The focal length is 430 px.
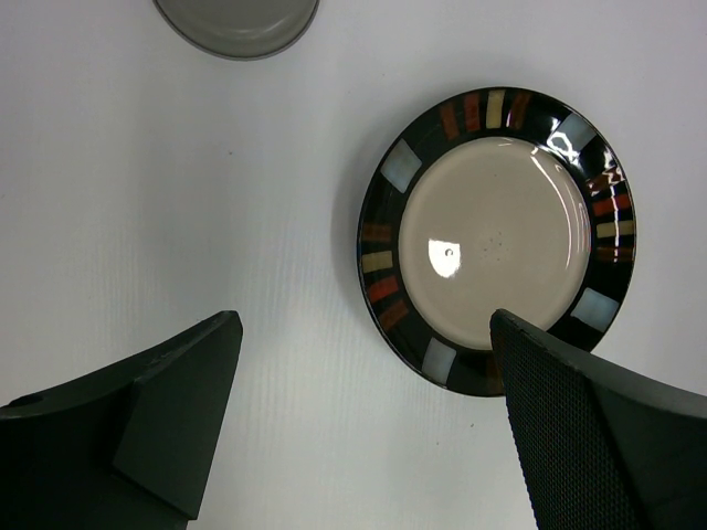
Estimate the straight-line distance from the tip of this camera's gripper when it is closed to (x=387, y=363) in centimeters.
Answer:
18.4

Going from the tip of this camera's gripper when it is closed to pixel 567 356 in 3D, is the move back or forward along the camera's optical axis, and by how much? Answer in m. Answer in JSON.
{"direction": "back", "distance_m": 0.050}

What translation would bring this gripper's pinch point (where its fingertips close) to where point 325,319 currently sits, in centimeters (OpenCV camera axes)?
(-2.5, 2.0, 16.1)

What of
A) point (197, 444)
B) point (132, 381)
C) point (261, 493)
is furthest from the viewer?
point (261, 493)

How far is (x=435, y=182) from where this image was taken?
30.7cm

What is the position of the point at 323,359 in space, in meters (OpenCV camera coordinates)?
(-0.026, 0.068, 0.313)

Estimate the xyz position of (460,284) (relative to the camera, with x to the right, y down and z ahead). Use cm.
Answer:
(7.5, 1.4, 32.0)

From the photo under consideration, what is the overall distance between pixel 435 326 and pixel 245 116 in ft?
0.646

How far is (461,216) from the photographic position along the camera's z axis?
316 millimetres

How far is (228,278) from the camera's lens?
29.3 cm

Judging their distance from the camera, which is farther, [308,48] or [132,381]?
[308,48]

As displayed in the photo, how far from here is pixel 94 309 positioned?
276 millimetres

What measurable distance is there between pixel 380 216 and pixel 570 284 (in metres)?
0.168

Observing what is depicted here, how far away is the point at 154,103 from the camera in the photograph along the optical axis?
10.72 inches

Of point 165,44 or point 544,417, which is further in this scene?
point 165,44

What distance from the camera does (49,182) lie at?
0.263m

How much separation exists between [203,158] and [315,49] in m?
0.106

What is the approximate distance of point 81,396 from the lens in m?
0.076

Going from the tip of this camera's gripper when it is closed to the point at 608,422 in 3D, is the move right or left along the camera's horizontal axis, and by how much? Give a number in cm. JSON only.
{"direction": "right", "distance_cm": 4.4}

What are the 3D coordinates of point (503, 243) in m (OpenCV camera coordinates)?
(0.109, -0.017, 0.326)

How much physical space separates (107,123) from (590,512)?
1.005 ft

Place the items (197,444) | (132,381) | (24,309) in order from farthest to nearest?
(24,309), (197,444), (132,381)

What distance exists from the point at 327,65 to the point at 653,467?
11.46 inches

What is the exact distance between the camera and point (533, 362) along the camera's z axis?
112 mm

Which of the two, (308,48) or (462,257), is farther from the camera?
(462,257)

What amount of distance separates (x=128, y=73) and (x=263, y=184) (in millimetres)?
106

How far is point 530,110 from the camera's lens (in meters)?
0.307
